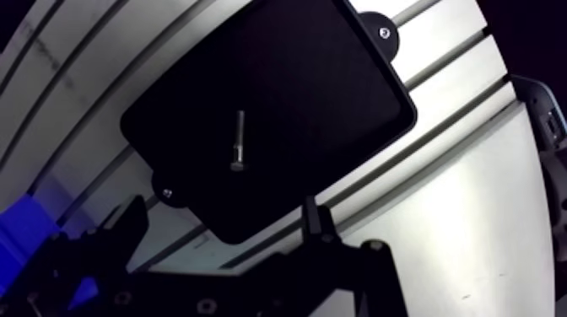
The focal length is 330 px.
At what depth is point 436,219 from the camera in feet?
0.935

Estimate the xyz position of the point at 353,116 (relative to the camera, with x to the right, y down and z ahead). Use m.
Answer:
(0.058, -0.040, 0.250)

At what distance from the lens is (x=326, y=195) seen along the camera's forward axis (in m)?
0.285

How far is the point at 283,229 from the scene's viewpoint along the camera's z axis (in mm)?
303

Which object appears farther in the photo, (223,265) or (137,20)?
(223,265)

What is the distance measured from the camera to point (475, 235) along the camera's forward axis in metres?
0.293

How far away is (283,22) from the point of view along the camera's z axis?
0.222 metres

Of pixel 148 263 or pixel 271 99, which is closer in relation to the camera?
pixel 271 99

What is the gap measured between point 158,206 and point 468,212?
30.3 centimetres

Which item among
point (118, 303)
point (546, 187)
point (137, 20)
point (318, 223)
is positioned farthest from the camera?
point (546, 187)

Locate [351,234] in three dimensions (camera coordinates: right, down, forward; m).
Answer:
(0.065, 0.062, 0.287)

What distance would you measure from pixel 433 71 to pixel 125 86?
25.9 centimetres

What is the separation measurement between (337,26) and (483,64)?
0.140m

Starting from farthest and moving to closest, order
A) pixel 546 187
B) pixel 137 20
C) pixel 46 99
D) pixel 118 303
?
pixel 546 187, pixel 46 99, pixel 137 20, pixel 118 303

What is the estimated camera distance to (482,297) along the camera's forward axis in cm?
33.2

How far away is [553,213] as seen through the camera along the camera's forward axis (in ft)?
0.974

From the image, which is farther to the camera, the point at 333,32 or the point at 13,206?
the point at 13,206

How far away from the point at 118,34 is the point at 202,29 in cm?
7.3

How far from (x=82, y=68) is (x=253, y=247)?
23.5 cm

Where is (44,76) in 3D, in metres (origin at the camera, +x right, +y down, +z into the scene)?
(-0.219, -0.085, 0.233)

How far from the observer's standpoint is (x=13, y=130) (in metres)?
0.252

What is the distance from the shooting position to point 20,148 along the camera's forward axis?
10.26 inches

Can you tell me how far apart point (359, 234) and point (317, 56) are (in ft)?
0.531
